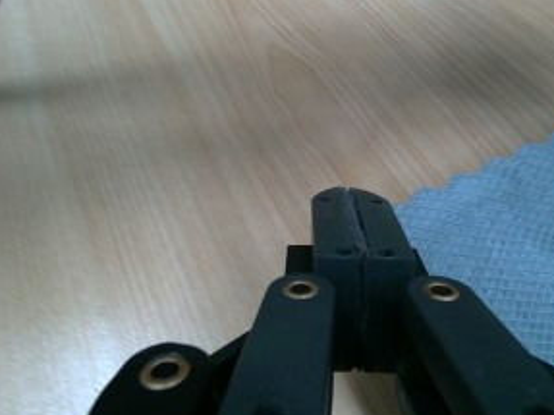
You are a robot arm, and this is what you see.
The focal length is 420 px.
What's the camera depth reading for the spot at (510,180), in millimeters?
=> It's about 159 millimetres away.
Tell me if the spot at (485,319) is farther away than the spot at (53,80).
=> no
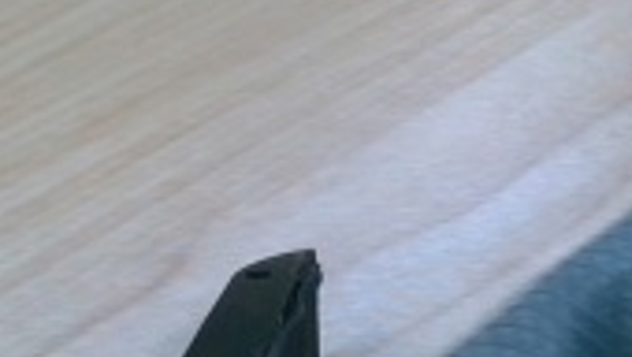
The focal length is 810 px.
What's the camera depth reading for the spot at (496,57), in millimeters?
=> It's about 139 millimetres away.
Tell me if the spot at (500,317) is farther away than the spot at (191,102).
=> no
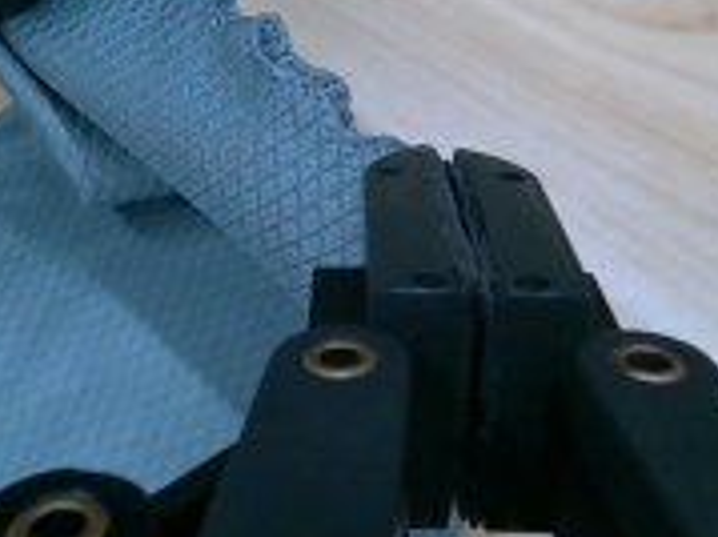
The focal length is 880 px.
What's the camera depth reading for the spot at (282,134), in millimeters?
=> It's about 106 millimetres away.
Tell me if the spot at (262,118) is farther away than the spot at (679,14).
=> no
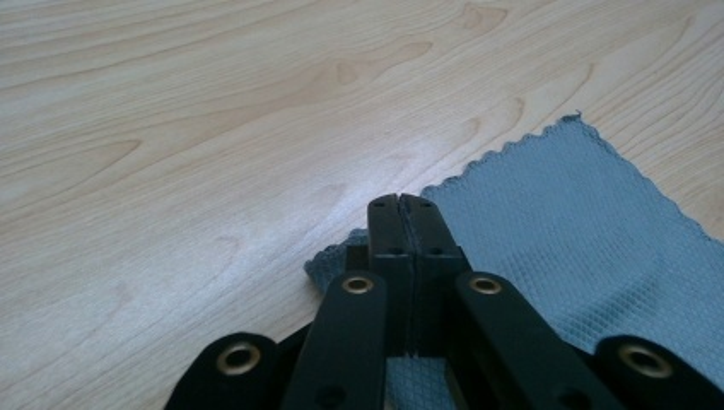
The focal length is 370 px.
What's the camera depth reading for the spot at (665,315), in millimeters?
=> It's about 157 millimetres away.
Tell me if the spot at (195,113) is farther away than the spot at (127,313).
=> yes
